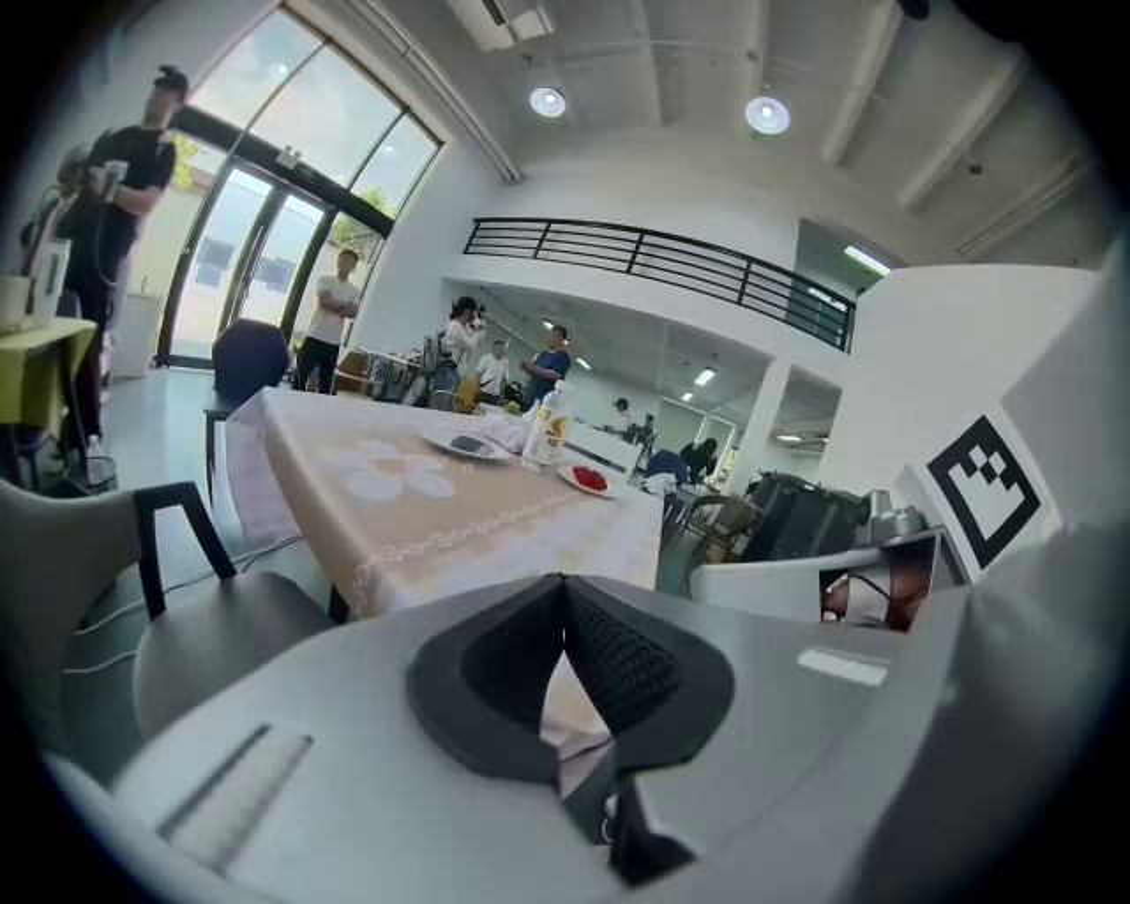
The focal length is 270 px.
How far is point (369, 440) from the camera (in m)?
0.351
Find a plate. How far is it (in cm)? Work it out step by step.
Location: (445, 440)
Endpoints: (422, 436), (507, 453)
Size in the image = sqrt((507 - 422)^2 + (453 - 436)^2) = 87 px
Actual size: about 16.6 cm
Distance from the camera = focal length * actual size / size in the image = 270 * 16.6 / 87 = 51.5 cm
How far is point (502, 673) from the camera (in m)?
0.065
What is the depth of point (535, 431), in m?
0.539
